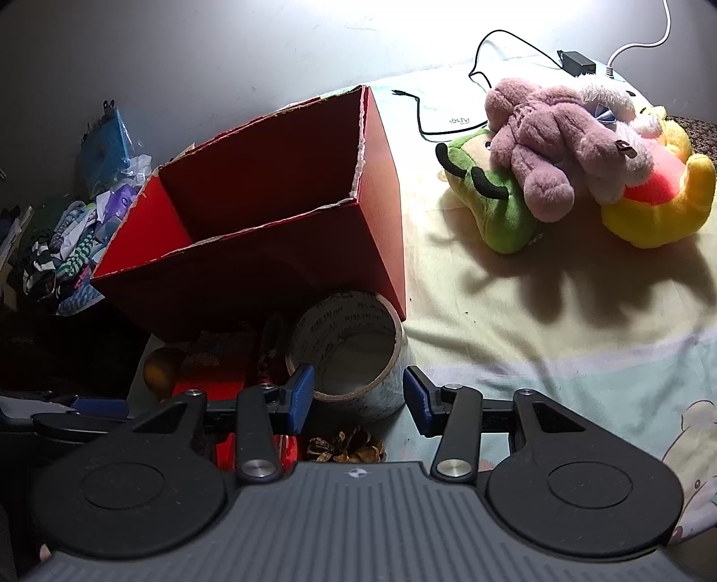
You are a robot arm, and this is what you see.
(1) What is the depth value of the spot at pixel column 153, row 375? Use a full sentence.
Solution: The scene depth at the spot at pixel column 153, row 375 is 0.257m.
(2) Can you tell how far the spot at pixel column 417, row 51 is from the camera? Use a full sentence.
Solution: In camera coordinates, the spot at pixel column 417, row 51 has a depth of 0.556m.
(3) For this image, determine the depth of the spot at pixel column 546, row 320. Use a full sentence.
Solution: Relative to the camera, the spot at pixel column 546, row 320 sits at a depth of 0.232m.
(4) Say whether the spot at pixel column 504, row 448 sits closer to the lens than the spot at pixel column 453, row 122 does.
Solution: yes
